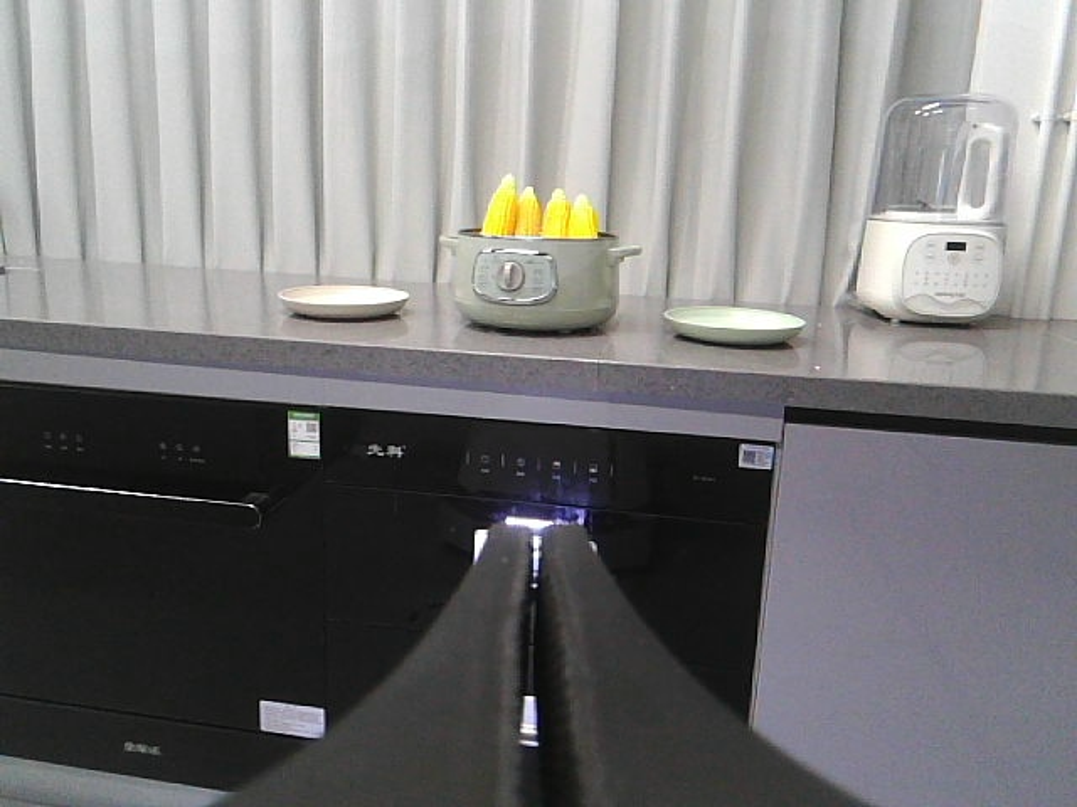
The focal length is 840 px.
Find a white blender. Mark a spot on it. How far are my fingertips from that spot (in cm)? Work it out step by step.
Where the fingertips would meet: pixel (537, 588), depth: about 12.0 cm
White blender: pixel (936, 227), depth: about 132.5 cm
Ahead = object depth - fingertip depth = 132.5 - 12.0 = 120.5 cm
Right of the fingertips: about 62.7 cm
Down from the fingertips: about -27.0 cm
Straight-line distance = sqrt(ahead^2 + right^2 + down^2) = sqrt(120.5^2 + 62.7^2 + (-27.0)^2) = 138.5 cm
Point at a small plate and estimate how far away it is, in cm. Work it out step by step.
Position in the image: (709, 323)
Edges: (672, 325), (803, 325)
Size in pixels = 803 - 672 = 131 px
Physical size: about 17.9 cm
Distance = focal length * physical size / size in pixels = 840 * 17.9 / 131 = 114.8 cm
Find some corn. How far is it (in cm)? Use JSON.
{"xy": [529, 209], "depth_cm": 129.4}
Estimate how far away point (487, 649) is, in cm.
8.3
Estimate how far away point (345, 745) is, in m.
0.066
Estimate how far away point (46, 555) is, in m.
1.225
